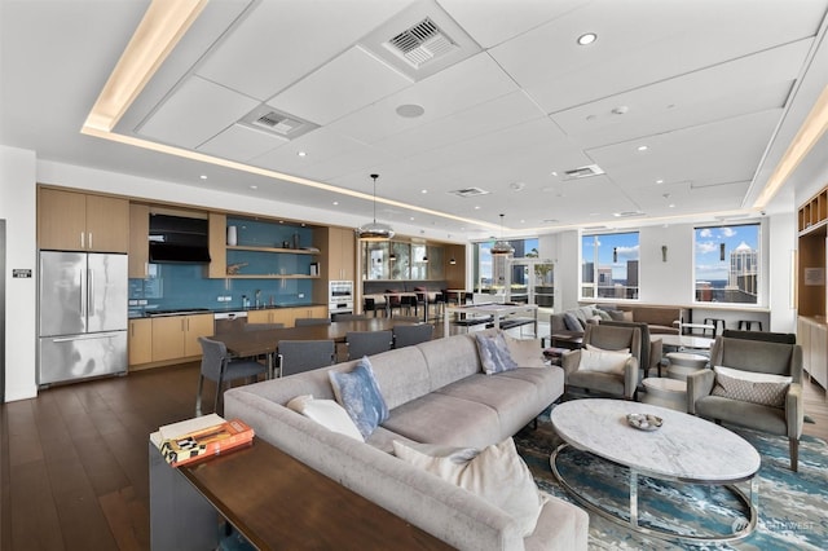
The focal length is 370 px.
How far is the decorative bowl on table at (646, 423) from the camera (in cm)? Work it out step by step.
Edges: (625, 421), (663, 422)
Real size ≈ 26.0 cm
Apparent size = √((663 − 625)² + (422 − 421)²) = 38 px
Distance from the camera = focal length × real size ÷ apparent size = 370 × 26.0 ÷ 38 = 253.2 cm
